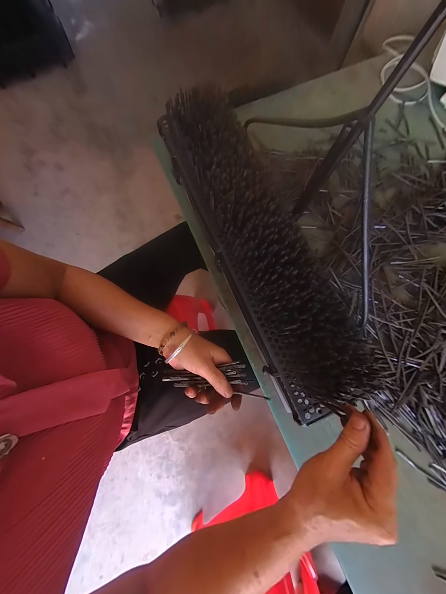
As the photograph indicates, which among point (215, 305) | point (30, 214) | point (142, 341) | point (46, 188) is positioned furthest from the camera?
point (46, 188)

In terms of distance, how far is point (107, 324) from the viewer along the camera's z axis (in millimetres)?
297

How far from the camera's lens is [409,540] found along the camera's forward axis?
1.030ft

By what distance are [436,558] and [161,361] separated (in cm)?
56.3

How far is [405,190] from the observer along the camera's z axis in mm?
444

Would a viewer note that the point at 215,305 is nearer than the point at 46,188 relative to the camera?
Yes

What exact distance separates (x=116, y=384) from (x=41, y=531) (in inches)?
5.00

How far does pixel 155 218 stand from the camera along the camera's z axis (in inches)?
41.90

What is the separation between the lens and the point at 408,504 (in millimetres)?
320

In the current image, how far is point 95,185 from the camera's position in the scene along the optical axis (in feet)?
3.972

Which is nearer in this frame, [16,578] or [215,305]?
[16,578]

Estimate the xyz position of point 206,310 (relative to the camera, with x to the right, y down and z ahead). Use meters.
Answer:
(-0.073, 0.060, 0.825)

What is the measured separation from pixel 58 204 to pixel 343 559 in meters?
1.747

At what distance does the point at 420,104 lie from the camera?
499 millimetres

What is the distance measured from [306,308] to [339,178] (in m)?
0.385

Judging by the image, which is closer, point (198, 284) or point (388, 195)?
point (388, 195)

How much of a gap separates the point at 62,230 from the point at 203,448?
1.389 meters

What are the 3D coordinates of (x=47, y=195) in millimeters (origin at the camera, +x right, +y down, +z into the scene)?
(-1102, -640, 1199)

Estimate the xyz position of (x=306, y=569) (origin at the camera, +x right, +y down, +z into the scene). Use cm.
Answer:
(31.2, 101.8, 71.4)

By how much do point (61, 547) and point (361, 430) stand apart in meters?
0.277

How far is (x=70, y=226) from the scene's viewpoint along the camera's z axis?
1118 mm

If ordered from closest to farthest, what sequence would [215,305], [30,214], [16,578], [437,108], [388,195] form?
[16,578] → [388,195] → [437,108] → [215,305] → [30,214]

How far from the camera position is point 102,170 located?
116.9 cm
